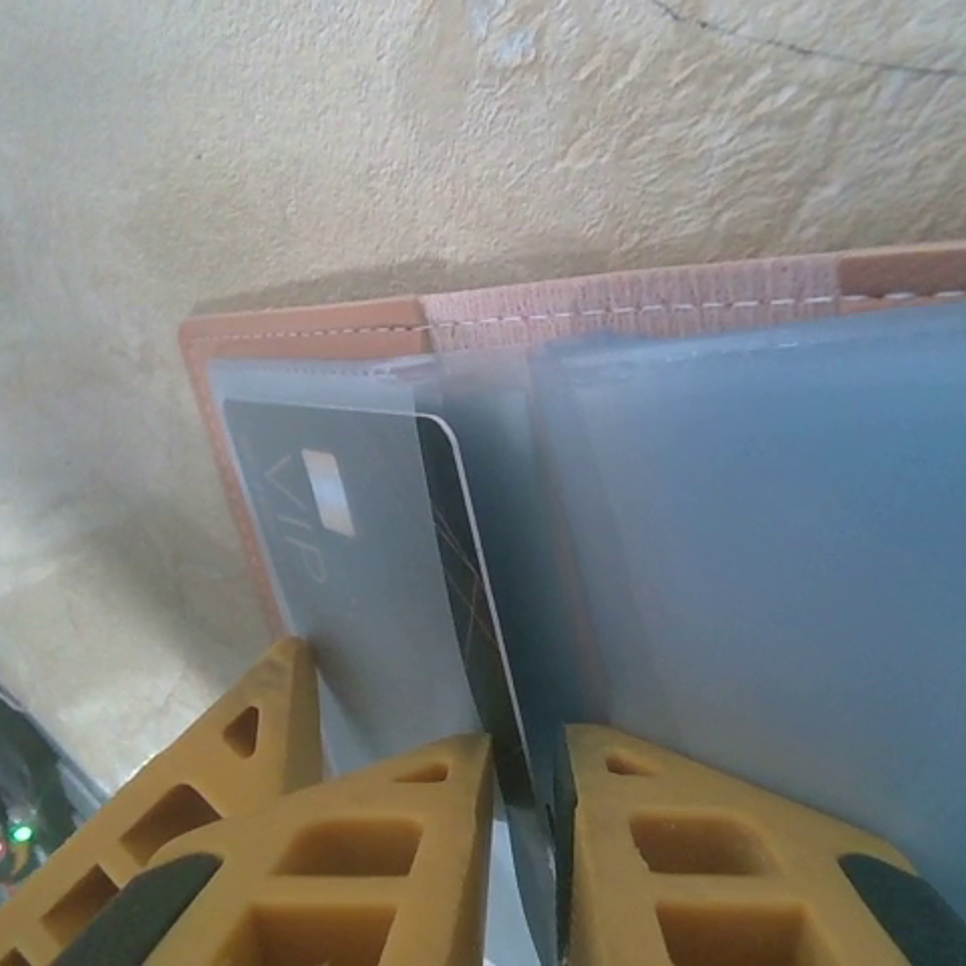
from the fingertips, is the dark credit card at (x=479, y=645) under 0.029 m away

yes

